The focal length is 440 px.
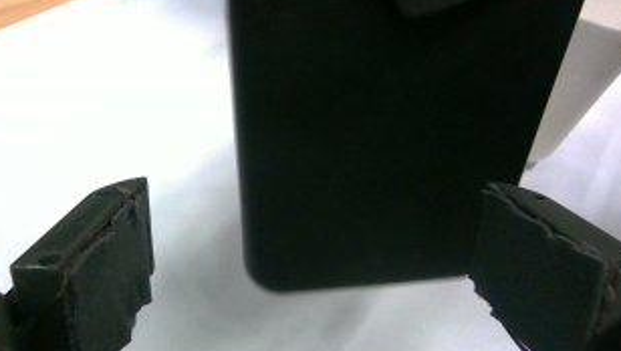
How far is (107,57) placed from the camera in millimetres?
308

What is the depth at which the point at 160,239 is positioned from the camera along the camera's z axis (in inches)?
8.37

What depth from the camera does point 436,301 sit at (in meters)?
0.212

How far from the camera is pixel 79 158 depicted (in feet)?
0.790

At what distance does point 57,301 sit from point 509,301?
82mm

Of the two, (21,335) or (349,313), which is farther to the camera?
(349,313)

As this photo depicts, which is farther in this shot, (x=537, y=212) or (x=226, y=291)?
(x=226, y=291)

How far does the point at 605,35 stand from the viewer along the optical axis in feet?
0.680

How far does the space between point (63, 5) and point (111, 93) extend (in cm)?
13.2

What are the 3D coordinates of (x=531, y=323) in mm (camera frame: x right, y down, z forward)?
(41, 27, 83)

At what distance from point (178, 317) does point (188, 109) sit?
0.142 metres

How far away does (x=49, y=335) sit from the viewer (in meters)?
0.061

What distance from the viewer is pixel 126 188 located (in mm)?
89

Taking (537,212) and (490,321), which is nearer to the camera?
(537,212)

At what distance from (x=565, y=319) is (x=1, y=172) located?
0.865ft

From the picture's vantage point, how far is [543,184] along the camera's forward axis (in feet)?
0.901

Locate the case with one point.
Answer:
[390,120]

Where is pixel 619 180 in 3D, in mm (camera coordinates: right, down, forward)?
(189, 3, 285)
